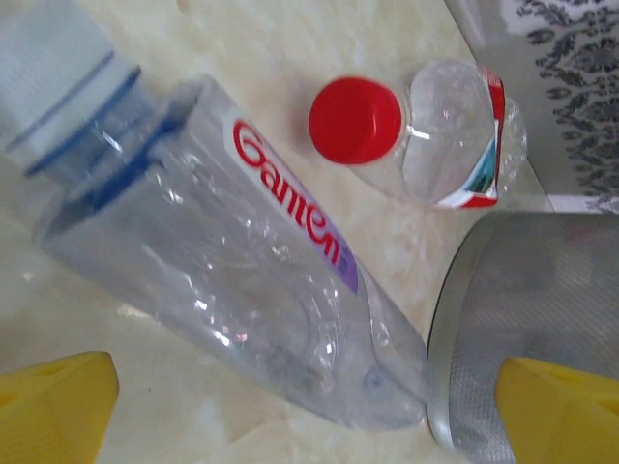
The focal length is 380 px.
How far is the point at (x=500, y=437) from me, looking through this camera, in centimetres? The point at (x=500, y=437) sits about 23.8 centimetres away.
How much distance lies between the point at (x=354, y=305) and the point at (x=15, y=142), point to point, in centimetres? About 9.2 centimetres.
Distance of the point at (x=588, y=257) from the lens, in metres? I'd estimate 0.228 metres.
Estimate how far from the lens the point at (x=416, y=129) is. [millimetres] 180 millimetres, roughly.
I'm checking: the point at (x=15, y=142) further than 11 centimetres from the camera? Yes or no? no
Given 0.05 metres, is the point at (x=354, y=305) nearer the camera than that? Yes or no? no
